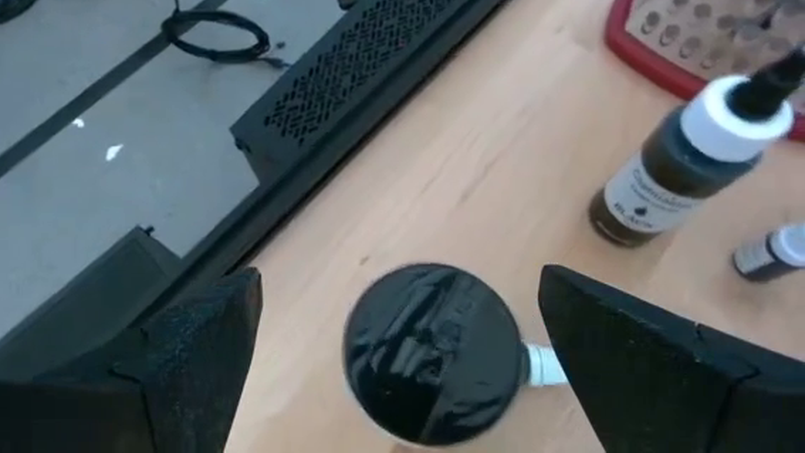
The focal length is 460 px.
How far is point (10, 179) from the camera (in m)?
1.286
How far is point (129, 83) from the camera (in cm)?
140.2
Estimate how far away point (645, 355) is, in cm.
7.3
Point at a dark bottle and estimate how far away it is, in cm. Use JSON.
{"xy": [692, 155], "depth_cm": 16.8}
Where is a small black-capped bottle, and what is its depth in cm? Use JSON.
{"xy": [433, 354], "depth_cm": 11.2}
